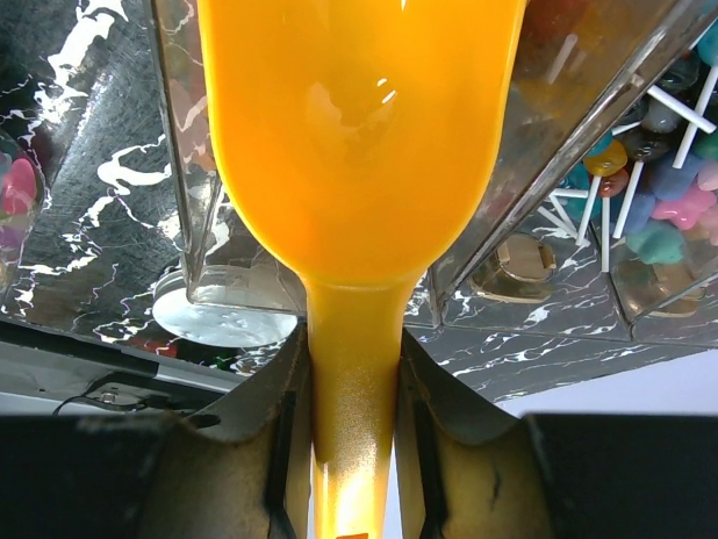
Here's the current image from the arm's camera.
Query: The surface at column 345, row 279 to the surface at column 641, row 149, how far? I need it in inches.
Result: 4.9 inches.
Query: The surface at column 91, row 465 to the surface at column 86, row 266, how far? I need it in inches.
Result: 9.5 inches.
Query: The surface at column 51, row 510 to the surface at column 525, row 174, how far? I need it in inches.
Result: 6.3 inches.
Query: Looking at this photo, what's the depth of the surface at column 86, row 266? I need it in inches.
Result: 9.4 inches.
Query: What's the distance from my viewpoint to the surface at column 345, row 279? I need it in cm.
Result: 10.4 centimeters.
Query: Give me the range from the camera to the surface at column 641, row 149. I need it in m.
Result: 0.157 meters.
